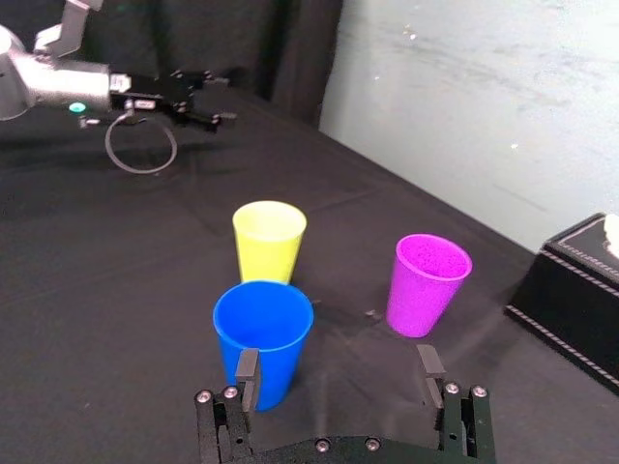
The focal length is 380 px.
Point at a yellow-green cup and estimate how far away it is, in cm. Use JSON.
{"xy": [269, 227], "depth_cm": 37.3}
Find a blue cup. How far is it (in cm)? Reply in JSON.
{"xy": [267, 316], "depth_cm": 29.8}
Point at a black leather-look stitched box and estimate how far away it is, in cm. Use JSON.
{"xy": [566, 299], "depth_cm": 34.4}
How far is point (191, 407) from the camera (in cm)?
27.7
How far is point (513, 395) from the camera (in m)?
0.319
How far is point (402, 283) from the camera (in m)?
0.328
